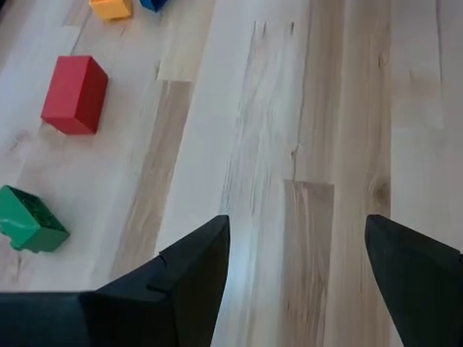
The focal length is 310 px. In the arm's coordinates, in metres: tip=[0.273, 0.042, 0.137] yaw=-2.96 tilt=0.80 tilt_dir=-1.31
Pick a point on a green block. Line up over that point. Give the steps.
Green block: pixel (37, 232)
Where the gripper would land: (297, 280)
Gap right in the image: about -0.179 m
Gap up in the image: about 0.029 m
Image right, in the arm's axes = (cos(yaw), sin(yaw)) = (cos(-2.96), sin(-2.96)) = (-0.984, -0.181)
Image up, in the arm's axes = (-sin(yaw), cos(yaw)) = (0.181, -0.984)
Move = gap right * image right + gap up * image up = -0.179 * (-0.984, -0.181) + 0.029 * (0.181, -0.984) = (0.181, 0.004) m
New position = tip + move = (0.273, 0.042) + (0.181, 0.004) = (0.454, 0.046) m
Distance to move = sqrt(0.181^2 + 0.004^2) = 0.181 m
Lined up before moving (within 0.02 m)? 0.181 >= 0.02, so no
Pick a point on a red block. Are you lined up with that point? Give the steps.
Red block: pixel (77, 88)
Where the gripper would land: (297, 280)
Gap right in the image: about -0.173 m
Gap up in the image: about 0.146 m
Image right, in the arm's axes = (cos(yaw), sin(yaw)) = (cos(-2.96), sin(-2.96)) = (-0.984, -0.181)
Image up, in the arm's axes = (-sin(yaw), cos(yaw)) = (0.181, -0.984)
Move = gap right * image right + gap up * image up = -0.173 * (-0.984, -0.181) + 0.146 * (0.181, -0.984) = (0.197, -0.112) m
New position = tip + move = (0.273, 0.042) + (0.197, -0.112) = (0.470, -0.070) m
Distance to move = sqrt(0.197^2 + (-0.112)^2) = 0.227 m
Lined up (within 0.02 m)? 0.227 >= 0.02, so no
